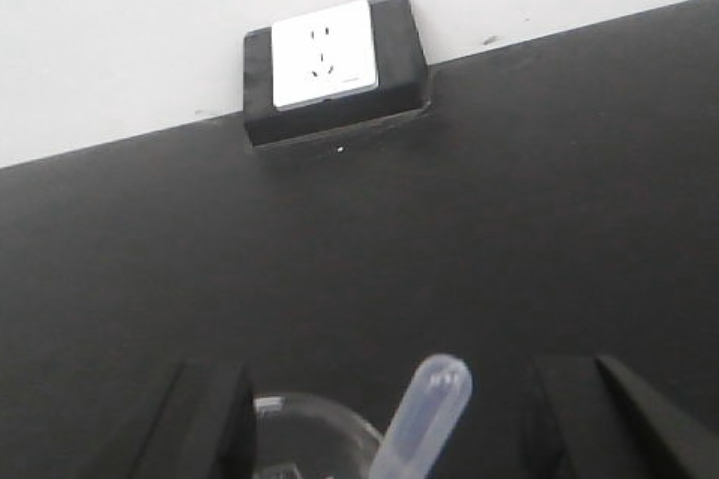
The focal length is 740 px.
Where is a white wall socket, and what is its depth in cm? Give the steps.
Position in the image: (321, 50)
Endpoints: (273, 66), (372, 43)
Apparent size = √((372 - 273)² + (66 - 43)²) = 102 px
Physical size ≈ 8.4 cm
Distance from the camera = focal length × physical size / apparent size = 740 × 8.4 / 102 = 60.9 cm
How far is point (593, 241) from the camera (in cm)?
37.3
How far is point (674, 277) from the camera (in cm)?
33.3
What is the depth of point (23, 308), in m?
0.482
